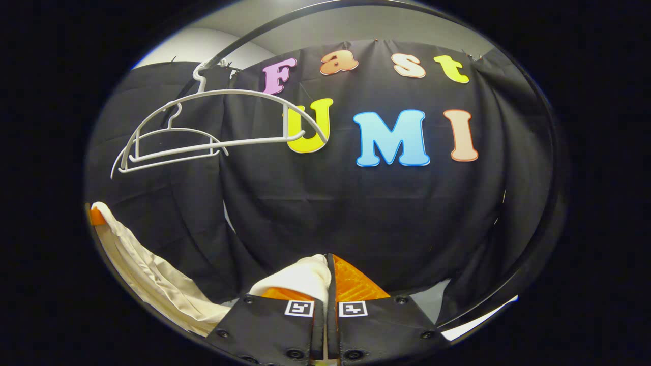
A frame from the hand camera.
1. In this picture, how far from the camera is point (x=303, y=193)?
around 84.3 cm
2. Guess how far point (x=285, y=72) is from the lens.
around 77.1 cm
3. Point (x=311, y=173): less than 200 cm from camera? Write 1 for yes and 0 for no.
1
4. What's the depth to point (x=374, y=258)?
around 81.4 cm
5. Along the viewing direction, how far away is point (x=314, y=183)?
around 81.8 cm
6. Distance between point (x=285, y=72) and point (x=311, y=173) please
around 77.0 cm
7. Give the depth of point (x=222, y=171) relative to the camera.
around 91.9 cm
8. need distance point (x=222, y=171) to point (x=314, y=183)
around 64.3 cm
